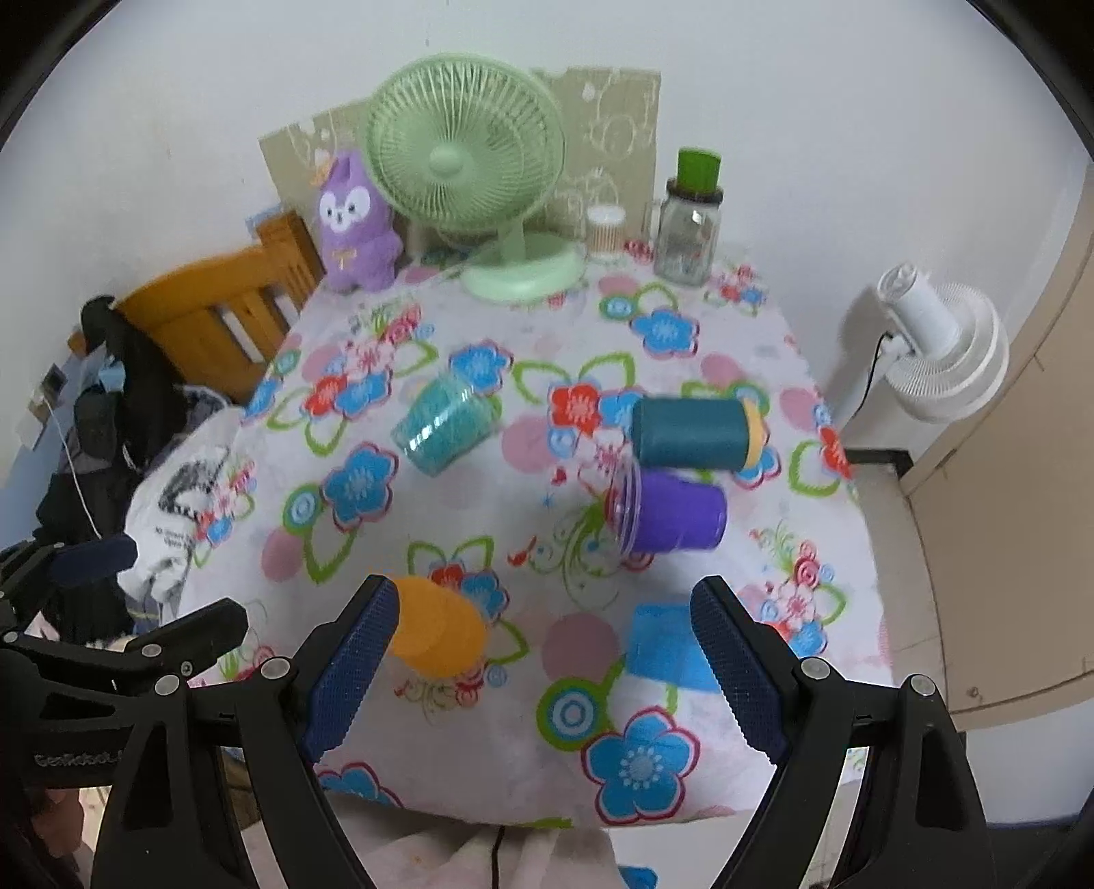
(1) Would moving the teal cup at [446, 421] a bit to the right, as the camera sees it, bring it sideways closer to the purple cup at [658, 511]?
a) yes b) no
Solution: a)
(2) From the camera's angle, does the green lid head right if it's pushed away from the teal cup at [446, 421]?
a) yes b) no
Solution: a)
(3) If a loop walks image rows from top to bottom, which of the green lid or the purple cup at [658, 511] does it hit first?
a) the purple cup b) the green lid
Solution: b)
